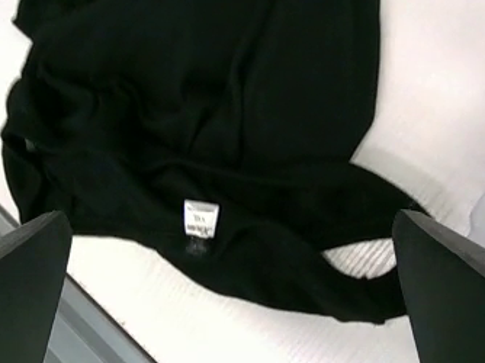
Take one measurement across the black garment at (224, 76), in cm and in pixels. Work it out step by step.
Physical size ≈ 21.8 cm
Edges: (28, 57), (375, 91)
Size in pixels = √((375 - 28)² + (91 - 57)²) = 349 px
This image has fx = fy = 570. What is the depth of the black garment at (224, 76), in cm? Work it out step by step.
Distance from the camera = focal length × physical size / size in pixels = 570 × 21.8 / 349 = 35.6 cm
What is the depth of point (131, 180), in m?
0.321
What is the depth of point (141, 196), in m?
0.323
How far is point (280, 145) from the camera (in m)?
0.327
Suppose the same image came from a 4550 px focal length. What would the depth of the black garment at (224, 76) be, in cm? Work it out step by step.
Distance from the camera = focal length × physical size / size in pixels = 4550 × 21.8 / 349 = 284.2 cm
